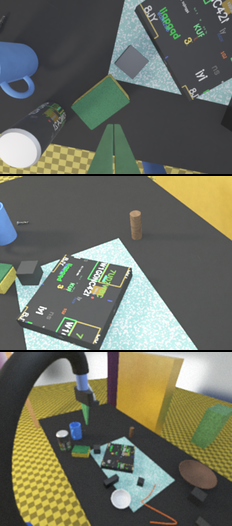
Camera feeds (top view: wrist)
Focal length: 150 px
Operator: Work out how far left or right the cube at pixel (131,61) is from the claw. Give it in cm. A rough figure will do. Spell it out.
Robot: Right three centimetres
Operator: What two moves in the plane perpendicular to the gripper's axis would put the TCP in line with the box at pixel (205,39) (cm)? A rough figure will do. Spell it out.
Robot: Right sixteen centimetres, up seven centimetres
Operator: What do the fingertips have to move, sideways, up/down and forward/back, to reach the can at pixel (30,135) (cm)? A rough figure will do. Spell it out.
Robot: Left twelve centimetres, down seven centimetres, forward nine centimetres
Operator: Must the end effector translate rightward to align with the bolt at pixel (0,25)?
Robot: No
